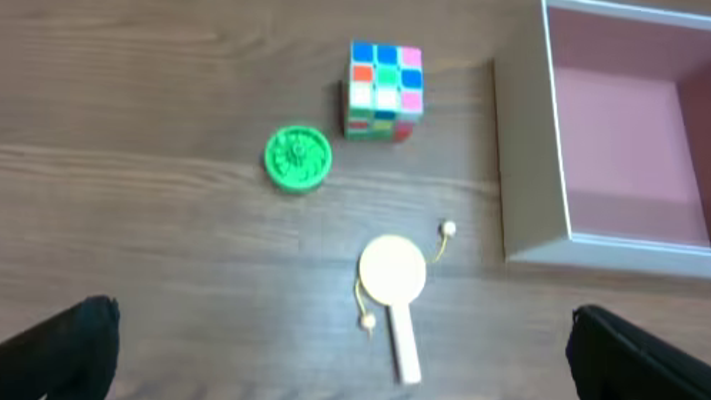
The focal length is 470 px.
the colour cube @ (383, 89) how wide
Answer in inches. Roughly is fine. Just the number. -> 2
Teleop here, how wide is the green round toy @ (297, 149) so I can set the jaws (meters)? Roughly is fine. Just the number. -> 0.05
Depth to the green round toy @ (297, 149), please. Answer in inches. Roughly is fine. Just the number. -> 14
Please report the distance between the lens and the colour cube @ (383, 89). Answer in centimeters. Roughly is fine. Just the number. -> 35
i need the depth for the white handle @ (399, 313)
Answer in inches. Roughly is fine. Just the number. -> 13
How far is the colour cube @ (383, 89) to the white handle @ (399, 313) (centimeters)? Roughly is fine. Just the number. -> 16
